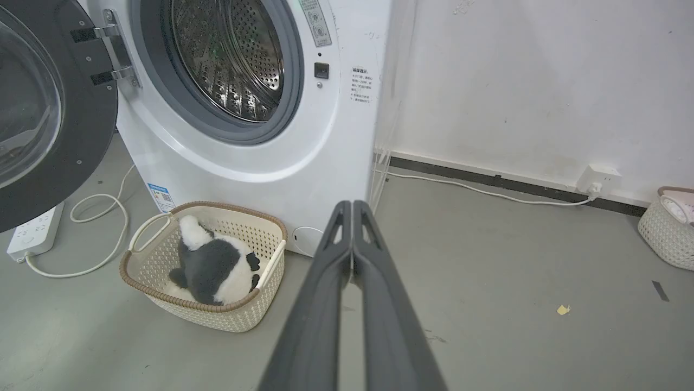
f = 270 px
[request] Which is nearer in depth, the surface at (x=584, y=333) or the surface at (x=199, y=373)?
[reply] the surface at (x=199, y=373)
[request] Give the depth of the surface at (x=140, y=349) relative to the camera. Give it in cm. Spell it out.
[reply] fifty-two centimetres
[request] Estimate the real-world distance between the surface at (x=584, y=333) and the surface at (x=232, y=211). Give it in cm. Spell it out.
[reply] eighty-seven centimetres
